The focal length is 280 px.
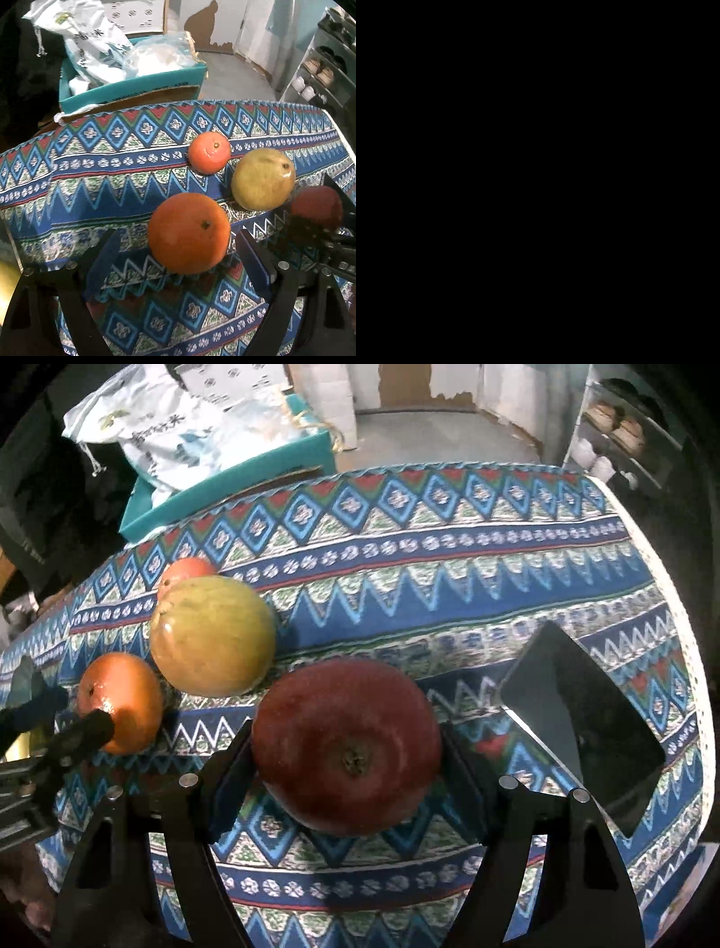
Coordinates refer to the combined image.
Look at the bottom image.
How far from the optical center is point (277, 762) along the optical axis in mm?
86

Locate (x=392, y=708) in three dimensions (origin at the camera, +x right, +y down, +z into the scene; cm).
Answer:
(1.4, 1.7, 8.8)

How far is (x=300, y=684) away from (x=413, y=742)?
0.140 feet

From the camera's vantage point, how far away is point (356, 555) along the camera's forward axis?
18.0cm

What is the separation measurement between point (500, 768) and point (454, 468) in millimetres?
227

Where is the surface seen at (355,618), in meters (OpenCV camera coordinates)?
(0.005, -0.022, 0.171)

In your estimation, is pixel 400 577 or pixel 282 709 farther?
pixel 400 577

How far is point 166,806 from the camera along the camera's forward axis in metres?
0.058

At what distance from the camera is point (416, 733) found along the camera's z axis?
88 mm

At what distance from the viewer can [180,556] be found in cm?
19.5

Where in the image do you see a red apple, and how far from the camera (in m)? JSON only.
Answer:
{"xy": [347, 746], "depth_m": 0.084}

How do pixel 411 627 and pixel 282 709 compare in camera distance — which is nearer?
pixel 282 709

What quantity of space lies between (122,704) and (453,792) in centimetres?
16.5

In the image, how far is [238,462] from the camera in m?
0.310

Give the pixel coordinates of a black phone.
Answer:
(585,723)

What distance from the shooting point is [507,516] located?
175mm

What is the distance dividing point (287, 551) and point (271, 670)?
0.086 metres

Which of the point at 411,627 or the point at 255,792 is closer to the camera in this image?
the point at 255,792

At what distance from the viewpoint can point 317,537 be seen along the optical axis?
185 millimetres
